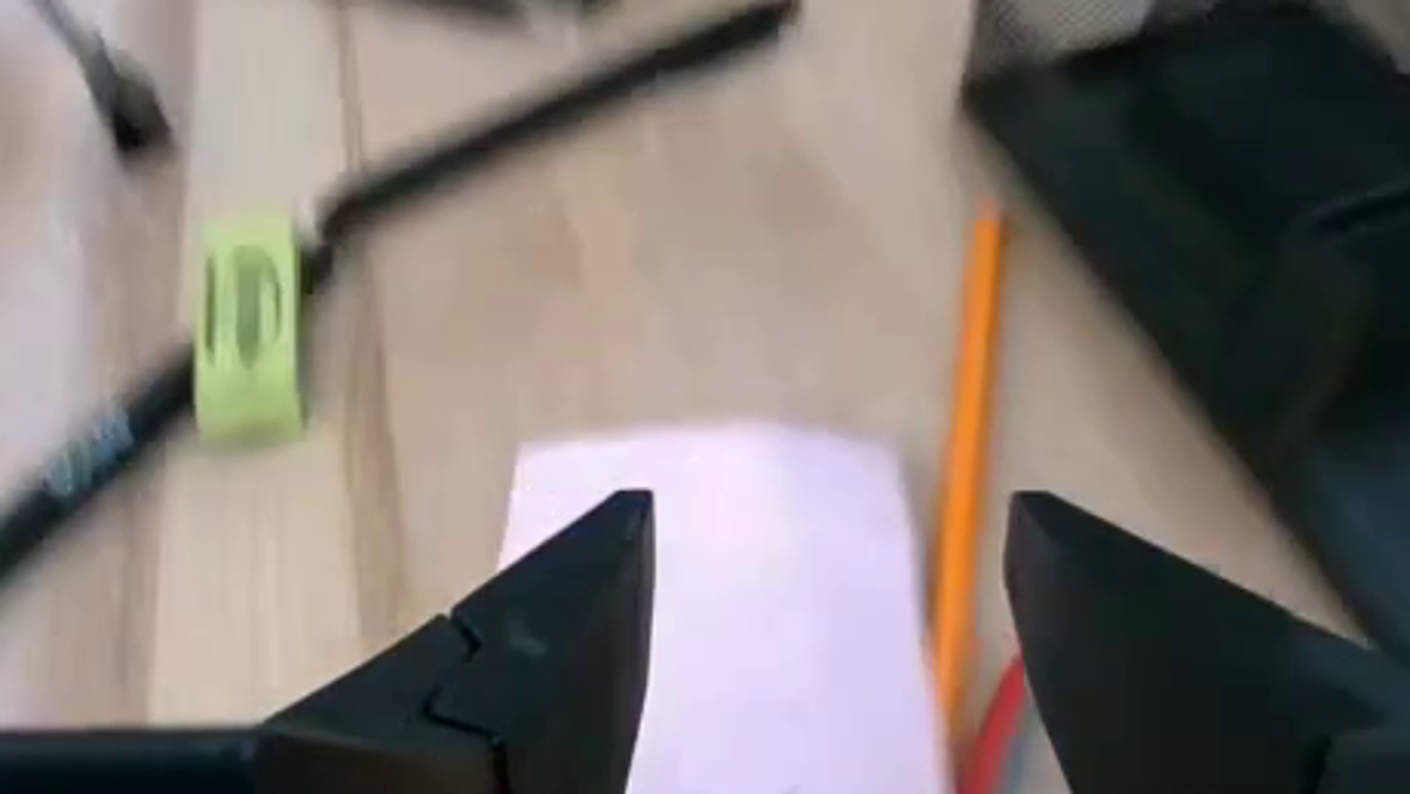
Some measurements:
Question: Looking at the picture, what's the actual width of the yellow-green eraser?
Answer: 2.1 centimeters

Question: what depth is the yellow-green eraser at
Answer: 21.1 centimeters

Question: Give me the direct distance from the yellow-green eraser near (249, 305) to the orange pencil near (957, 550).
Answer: 15.4 centimeters

